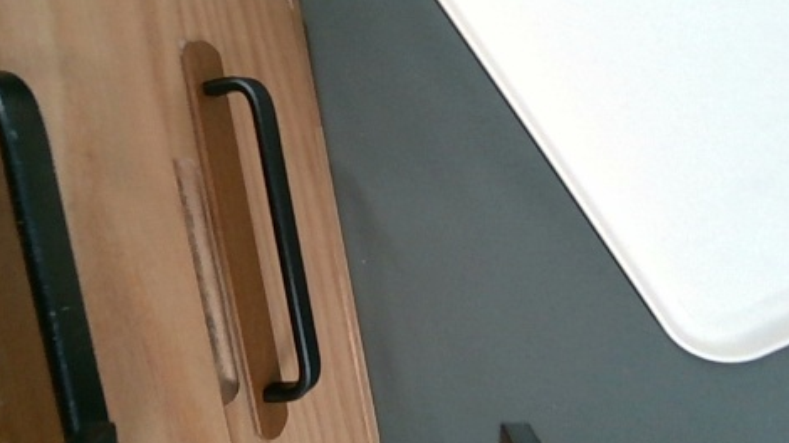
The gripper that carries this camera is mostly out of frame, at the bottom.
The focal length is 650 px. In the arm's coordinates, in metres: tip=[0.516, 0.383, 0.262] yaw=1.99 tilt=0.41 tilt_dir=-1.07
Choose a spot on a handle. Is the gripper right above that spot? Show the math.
Handle: pixel (284, 390)
Spot straight below the gripper: (506, 228)
Error right in the image ≈ -0.090 m
Error up in the image ≈ -0.067 m
Image right, in the arm's axes = (cos(yaw), sin(yaw)) = (cos(1.99), sin(1.99)) = (-0.407, 0.913)
Image up, in the arm's axes = (-sin(yaw), cos(yaw)) = (-0.913, -0.407)
Move = error right · image right + error up · image up = -0.090 · (-0.407, 0.913) + (-0.067) · (-0.913, -0.407) = (0.098, -0.055) m
New position = tip + move = (0.516, 0.383) + (0.098, -0.055) = (0.614, 0.328) m
Length of the move = √(0.098² + (-0.055)²) = 0.112 m
Lined up (within 0.02 m)? 0.112 ≥ 0.02, so no
